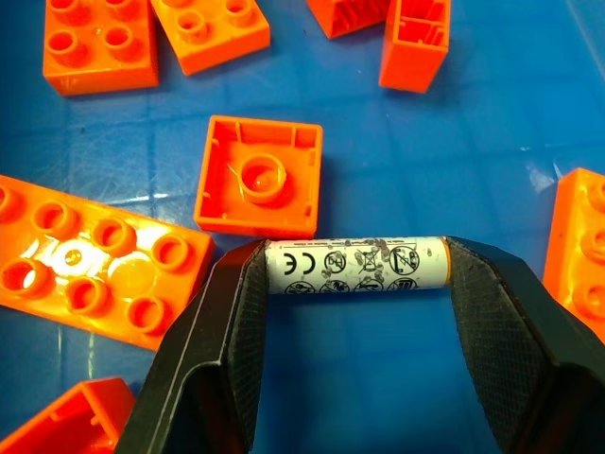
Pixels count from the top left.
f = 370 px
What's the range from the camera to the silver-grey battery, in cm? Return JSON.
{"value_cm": 9.5}
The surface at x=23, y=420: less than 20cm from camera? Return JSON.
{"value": true}
